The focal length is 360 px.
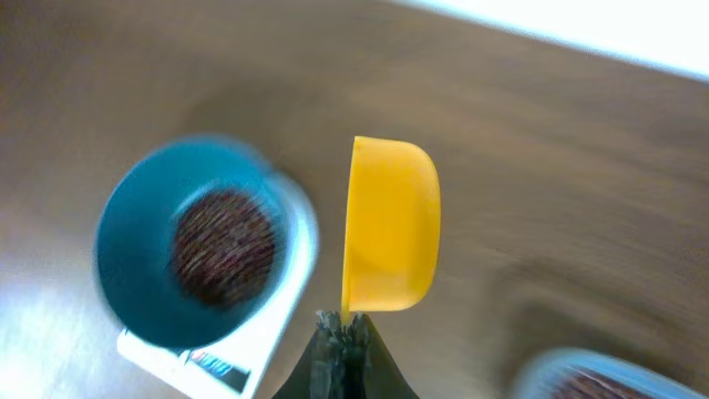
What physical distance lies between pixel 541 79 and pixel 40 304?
604 mm

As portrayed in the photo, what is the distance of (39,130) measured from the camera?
1.524ft

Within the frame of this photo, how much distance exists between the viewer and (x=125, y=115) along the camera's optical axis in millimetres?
447

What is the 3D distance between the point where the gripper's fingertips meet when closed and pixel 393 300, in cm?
1.4

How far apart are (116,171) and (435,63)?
39.5 centimetres

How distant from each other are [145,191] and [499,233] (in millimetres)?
329

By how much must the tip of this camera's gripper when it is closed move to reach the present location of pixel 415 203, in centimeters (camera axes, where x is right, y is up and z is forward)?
(1.8, 3.4, 0.3)

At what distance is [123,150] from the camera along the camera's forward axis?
43.5 centimetres

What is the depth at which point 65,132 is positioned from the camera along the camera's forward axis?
45.6 cm

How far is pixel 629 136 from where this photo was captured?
344 mm

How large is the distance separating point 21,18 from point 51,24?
0.06 meters

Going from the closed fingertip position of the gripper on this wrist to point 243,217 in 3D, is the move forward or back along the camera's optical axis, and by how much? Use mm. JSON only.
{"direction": "forward", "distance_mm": 246}

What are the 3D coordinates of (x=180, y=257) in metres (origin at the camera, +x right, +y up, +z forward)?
(-0.164, -0.057, 0.343)

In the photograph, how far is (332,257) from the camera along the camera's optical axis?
1.192ft

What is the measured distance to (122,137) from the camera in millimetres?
440

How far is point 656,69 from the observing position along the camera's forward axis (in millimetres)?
355

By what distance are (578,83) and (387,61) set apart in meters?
0.20

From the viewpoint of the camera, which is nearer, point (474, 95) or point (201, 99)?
point (474, 95)

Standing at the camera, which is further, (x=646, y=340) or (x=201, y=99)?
(x=201, y=99)

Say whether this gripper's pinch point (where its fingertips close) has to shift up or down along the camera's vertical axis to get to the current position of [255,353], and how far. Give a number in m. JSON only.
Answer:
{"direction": "down", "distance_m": 0.108}

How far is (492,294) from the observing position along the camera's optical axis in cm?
33.2

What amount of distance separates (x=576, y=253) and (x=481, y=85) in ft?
0.63

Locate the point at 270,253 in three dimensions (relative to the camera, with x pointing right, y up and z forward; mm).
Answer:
(-74, -50, 329)

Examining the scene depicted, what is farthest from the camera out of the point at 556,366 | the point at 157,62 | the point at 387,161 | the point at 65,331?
the point at 157,62

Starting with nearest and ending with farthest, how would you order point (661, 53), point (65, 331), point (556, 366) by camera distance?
1. point (556, 366)
2. point (661, 53)
3. point (65, 331)

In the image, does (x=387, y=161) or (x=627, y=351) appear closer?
(x=387, y=161)

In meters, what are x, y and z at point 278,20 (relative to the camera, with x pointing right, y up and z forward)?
(-0.090, 0.220, 0.443)
